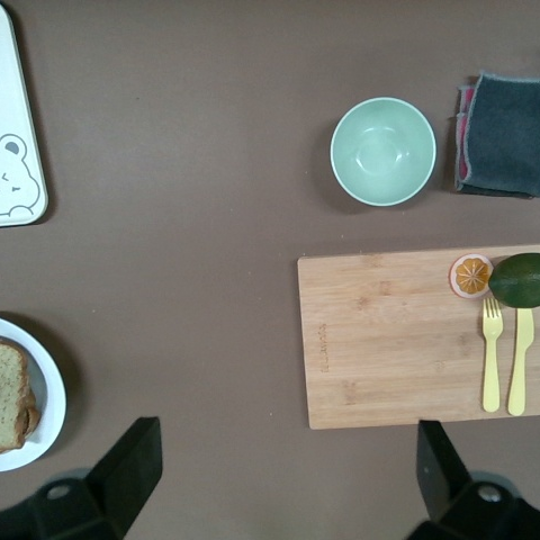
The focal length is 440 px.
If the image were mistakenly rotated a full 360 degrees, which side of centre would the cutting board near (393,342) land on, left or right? Right.
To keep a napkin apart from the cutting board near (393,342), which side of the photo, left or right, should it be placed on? Left.
